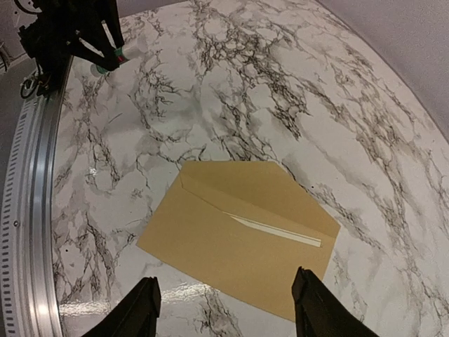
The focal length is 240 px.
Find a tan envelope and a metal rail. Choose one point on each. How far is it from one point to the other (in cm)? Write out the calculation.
Tan envelope: pixel (238, 235), depth ≈ 27.6 cm
Metal rail: pixel (28, 211), depth ≈ 30.3 cm
Gap across the image ≈ 33.0 cm
Depth gap = 30.3 - 27.6 = 2.7 cm
Distance = √(gap across the image² + depth gap²) = √(33.0² + 2.7²) = 33.1 cm
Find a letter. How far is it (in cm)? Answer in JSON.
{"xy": [277, 230], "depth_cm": 27.6}
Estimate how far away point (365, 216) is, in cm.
27.7
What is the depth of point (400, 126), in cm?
34.5
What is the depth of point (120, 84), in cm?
41.8
